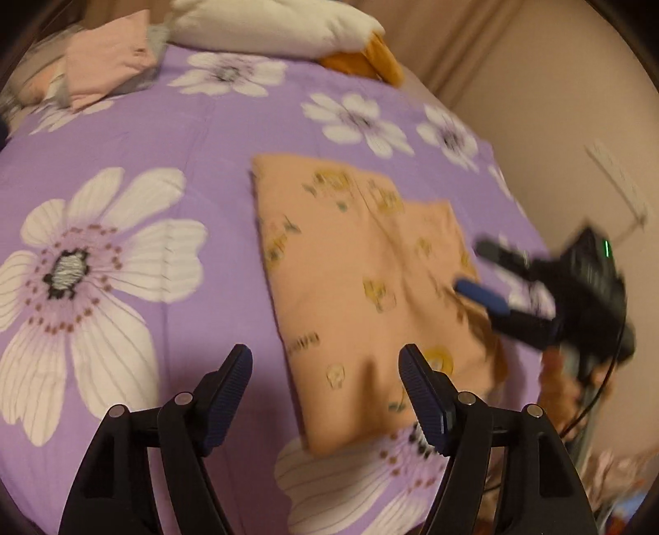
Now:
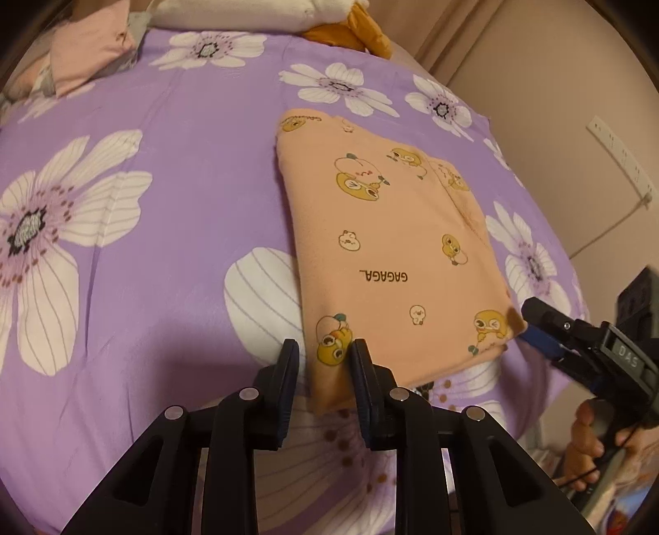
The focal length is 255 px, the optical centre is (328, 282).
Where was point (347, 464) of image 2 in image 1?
[395, 474]
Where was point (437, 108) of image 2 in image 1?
[446, 139]
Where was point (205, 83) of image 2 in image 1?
[234, 116]
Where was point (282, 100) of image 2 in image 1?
[311, 141]
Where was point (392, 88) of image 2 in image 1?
[404, 119]
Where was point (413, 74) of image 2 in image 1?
[424, 104]
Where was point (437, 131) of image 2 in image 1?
[447, 166]
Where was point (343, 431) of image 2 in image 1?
[392, 450]
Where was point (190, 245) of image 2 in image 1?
[261, 306]
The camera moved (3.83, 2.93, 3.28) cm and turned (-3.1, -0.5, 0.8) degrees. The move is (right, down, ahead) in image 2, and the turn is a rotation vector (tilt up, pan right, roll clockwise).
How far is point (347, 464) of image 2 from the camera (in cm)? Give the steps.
Same point in image 1: (395, 474)
Lens distortion: too large to triangulate
Depth by eye: about 10.5 cm
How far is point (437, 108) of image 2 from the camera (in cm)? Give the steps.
Same point in image 1: (446, 139)
Lens distortion: too large to triangulate
Depth by eye: about 51.6 cm
